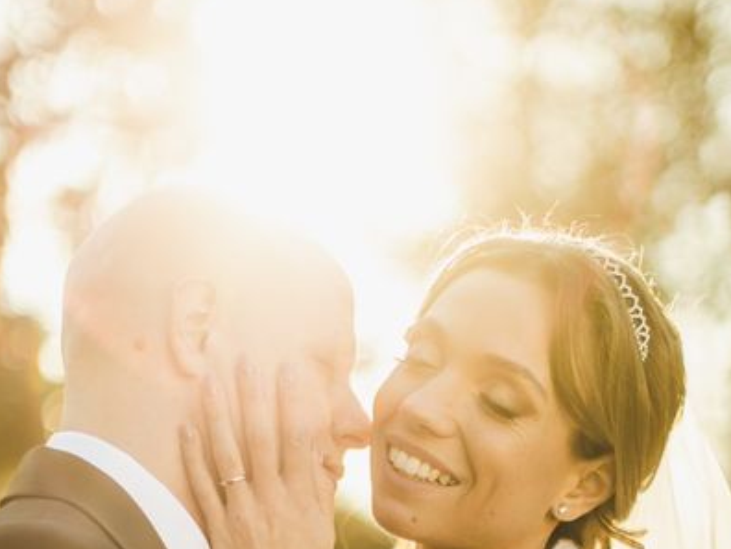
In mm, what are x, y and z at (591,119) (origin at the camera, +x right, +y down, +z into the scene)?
(2606, -1787, 15084)

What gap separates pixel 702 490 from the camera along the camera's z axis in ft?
12.4

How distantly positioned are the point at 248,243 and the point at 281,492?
51 centimetres

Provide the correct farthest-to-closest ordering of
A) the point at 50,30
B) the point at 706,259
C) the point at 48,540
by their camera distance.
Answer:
the point at 706,259
the point at 50,30
the point at 48,540

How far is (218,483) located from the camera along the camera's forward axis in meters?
2.59

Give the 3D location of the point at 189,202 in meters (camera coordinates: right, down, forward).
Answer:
(-0.34, -0.14, 2.57)

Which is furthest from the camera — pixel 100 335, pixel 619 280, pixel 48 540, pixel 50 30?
pixel 50 30

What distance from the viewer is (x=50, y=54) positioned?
440 inches

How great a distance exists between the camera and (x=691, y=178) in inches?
597

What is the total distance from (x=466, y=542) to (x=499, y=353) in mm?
480

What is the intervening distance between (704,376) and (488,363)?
9993mm

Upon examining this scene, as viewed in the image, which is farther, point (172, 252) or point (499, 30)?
point (499, 30)

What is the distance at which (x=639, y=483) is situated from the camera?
3.37 m

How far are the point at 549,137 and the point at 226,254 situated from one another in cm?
1270

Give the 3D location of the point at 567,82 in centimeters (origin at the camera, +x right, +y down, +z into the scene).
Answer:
(234, -223, 1519)

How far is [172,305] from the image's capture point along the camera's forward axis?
97.6 inches

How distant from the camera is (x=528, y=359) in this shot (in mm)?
3201

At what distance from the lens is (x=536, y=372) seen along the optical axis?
3.20 meters

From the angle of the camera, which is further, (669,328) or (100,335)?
(669,328)

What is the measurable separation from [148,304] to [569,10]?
1342cm

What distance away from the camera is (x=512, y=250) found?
3.38m

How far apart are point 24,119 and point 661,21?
7796 mm

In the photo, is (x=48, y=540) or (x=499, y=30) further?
(x=499, y=30)
